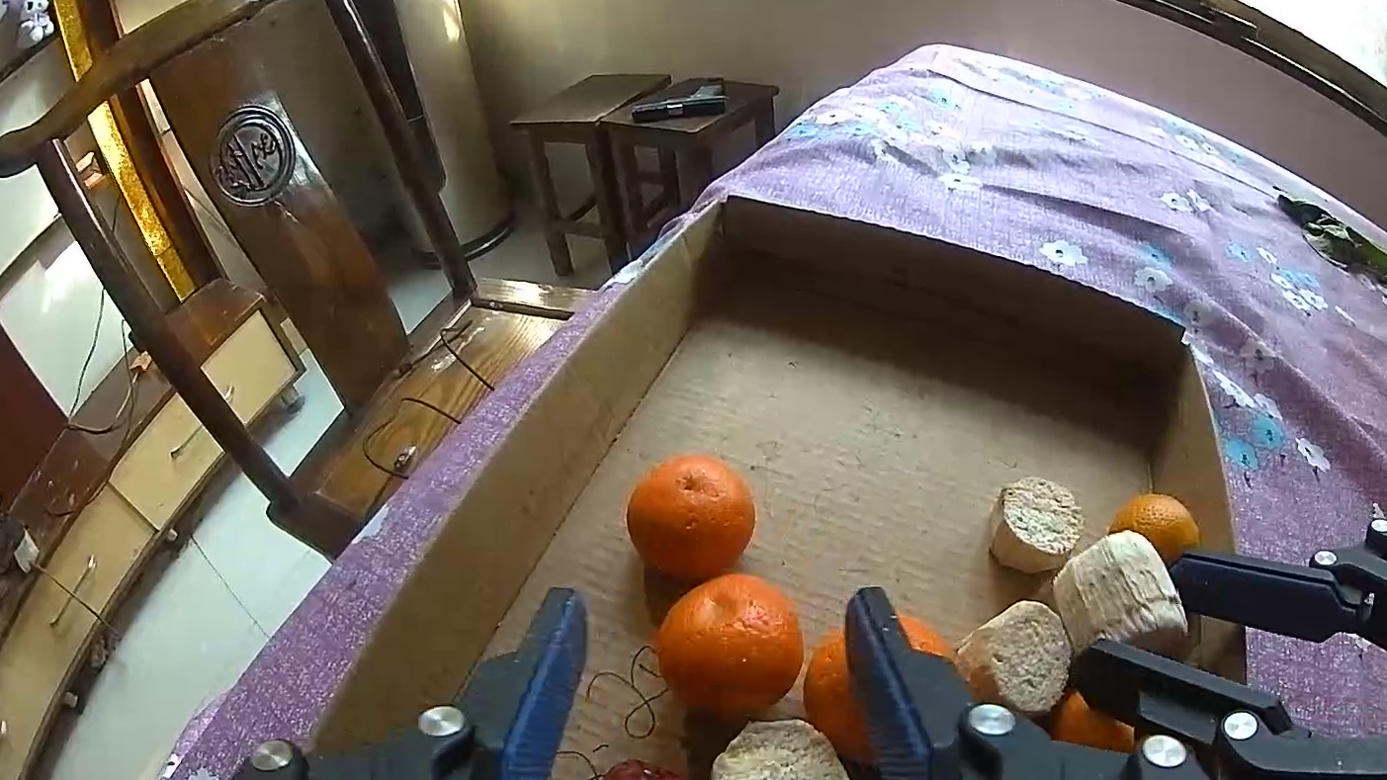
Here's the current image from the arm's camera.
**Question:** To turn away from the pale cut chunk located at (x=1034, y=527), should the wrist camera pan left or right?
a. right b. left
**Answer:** b

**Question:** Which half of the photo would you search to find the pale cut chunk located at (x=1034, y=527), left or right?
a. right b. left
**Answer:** a

